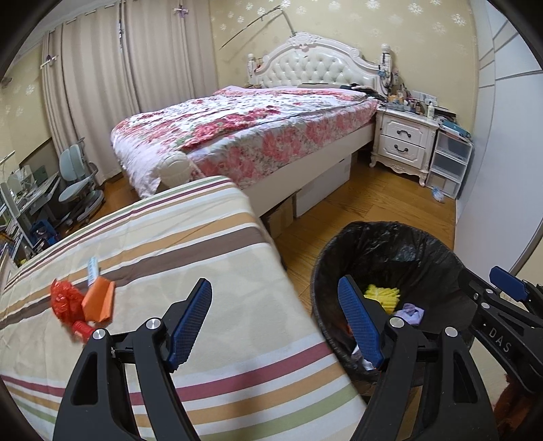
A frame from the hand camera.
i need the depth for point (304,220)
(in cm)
120.7
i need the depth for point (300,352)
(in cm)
13.3
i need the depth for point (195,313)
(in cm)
8.9
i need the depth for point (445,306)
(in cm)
23.1
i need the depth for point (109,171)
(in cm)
199.6
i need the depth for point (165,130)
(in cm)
74.5
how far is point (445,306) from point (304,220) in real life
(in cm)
99.6
